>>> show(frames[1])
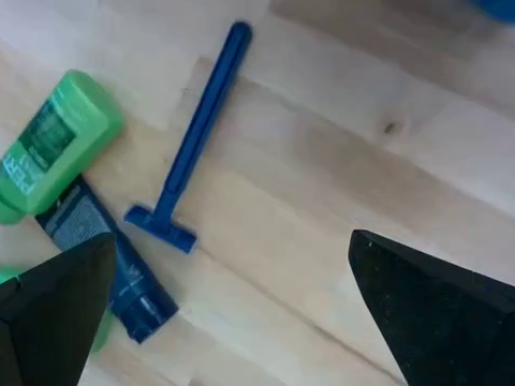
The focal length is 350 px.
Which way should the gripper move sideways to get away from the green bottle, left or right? right
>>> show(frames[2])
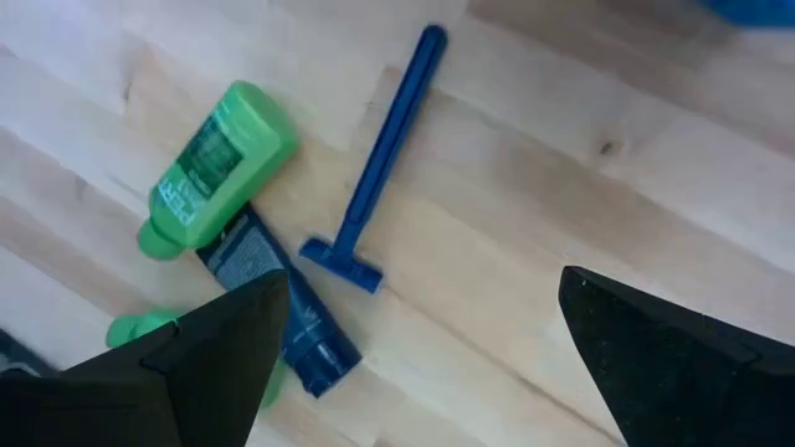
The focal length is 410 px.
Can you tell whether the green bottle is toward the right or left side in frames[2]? left
